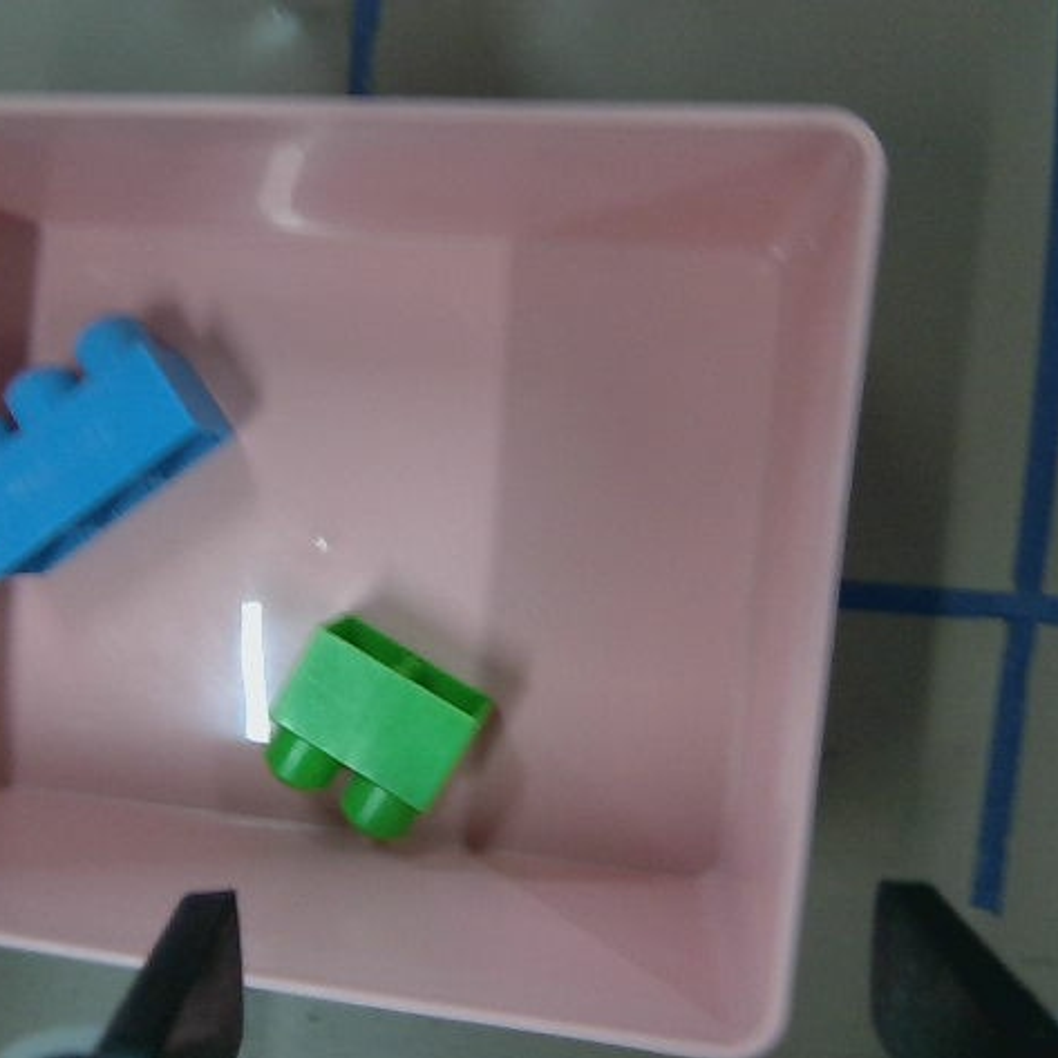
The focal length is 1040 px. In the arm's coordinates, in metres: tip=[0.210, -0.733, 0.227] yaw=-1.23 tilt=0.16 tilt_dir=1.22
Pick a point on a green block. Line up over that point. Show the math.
Green block: at (367, 705)
Spot straight below the gripper: (585, 690)
Gap right in the picture ≈ -0.072 m
Gap up in the picture ≈ -0.001 m
Picture right, in the arm's axes = (cos(yaw), sin(yaw)) = (cos(-1.23), sin(-1.23)) = (0.334, -0.942)
Picture up, in the arm's axes = (-sin(yaw), cos(yaw)) = (0.942, 0.334)
Move = gap right * picture right + gap up * picture up = -0.072 * (0.334, -0.942) + (-0.001) * (0.942, 0.334) = (-0.025, 0.067) m
New position = tip + move = (0.210, -0.733) + (-0.025, 0.067) = (0.185, -0.666) m
Distance to move = sqrt((-0.025)^2 + 0.067^2) = 0.072 m
Lined up already (within 0.02 m)? 0.072 >= 0.02, so no
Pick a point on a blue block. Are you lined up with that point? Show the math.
Blue block: at (99, 437)
Spot straight below the gripper: (585, 690)
Gap right in the picture ≈ -0.162 m
Gap up in the picture ≈ 0.093 m
Picture right, in the arm's axes = (cos(yaw), sin(yaw)) = (cos(-1.23), sin(-1.23)) = (0.334, -0.942)
Picture up, in the arm's axes = (-sin(yaw), cos(yaw)) = (0.942, 0.334)
Move = gap right * picture right + gap up * picture up = -0.162 * (0.334, -0.942) + 0.093 * (0.942, 0.334) = (0.033, 0.184) m
New position = tip + move = (0.210, -0.733) + (0.033, 0.184) = (0.243, -0.549) m
Distance to move = sqrt(0.033^2 + 0.184^2) = 0.187 m
Lined up (within 0.02 m)? 0.187 >= 0.02, so no
